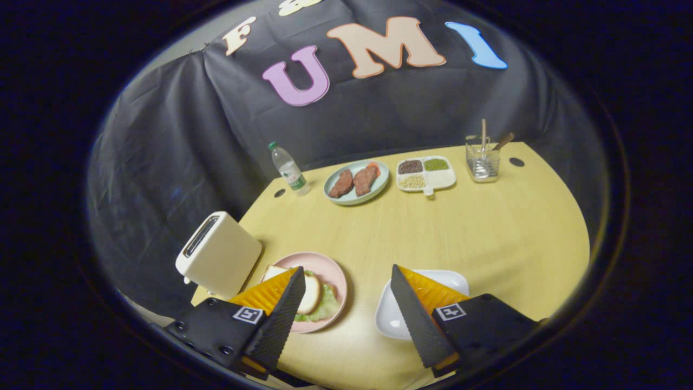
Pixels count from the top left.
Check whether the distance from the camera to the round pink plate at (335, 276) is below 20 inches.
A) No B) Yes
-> B
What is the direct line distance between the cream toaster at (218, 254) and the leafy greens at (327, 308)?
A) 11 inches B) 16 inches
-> A
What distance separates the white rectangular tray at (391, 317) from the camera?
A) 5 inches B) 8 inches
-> B
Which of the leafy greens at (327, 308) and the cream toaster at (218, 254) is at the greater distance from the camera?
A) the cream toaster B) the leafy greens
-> A
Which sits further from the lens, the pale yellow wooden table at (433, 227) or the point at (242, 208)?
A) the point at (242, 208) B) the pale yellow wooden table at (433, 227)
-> A
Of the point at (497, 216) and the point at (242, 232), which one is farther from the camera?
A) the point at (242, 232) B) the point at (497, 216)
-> A
